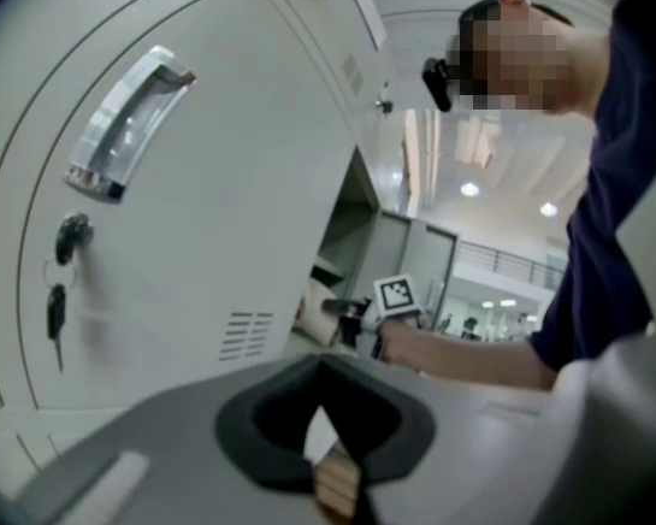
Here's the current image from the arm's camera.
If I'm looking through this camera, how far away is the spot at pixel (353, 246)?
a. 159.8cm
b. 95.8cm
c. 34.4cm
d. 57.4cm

d.

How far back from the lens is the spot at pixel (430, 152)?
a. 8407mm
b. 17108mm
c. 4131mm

c.

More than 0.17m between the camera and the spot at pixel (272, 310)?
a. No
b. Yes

b.

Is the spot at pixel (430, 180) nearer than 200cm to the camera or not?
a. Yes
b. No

b.

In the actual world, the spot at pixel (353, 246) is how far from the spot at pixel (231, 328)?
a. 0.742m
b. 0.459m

b.

